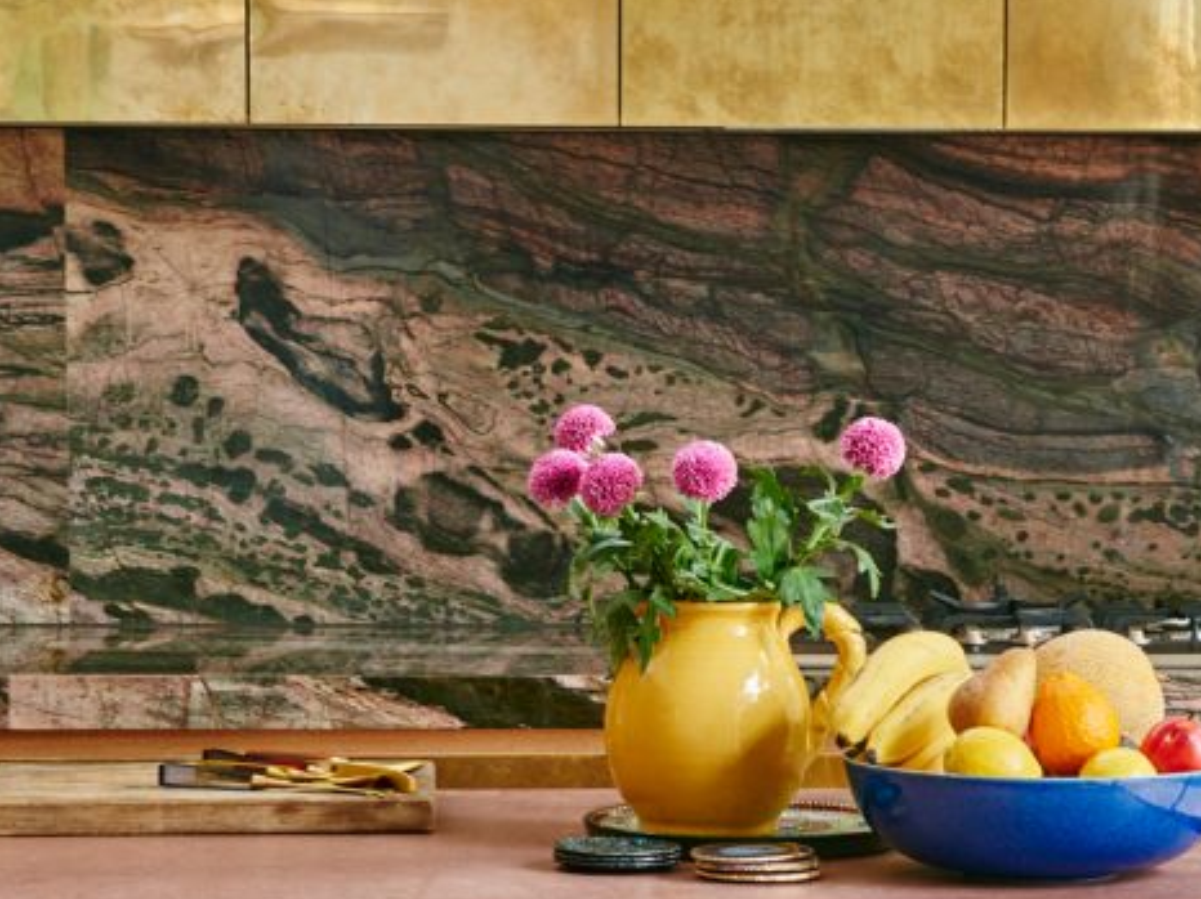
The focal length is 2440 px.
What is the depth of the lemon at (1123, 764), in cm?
174.8
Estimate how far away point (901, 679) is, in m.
1.955
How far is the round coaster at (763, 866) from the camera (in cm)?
179.4
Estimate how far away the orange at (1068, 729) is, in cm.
178.3
